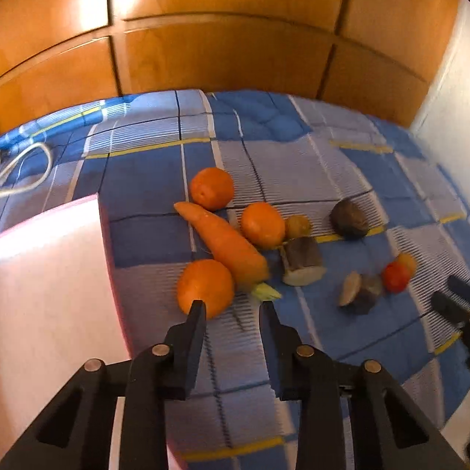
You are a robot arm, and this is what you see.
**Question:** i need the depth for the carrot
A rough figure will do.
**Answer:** Approx. 159 mm

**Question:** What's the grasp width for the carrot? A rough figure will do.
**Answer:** Approx. 25 mm

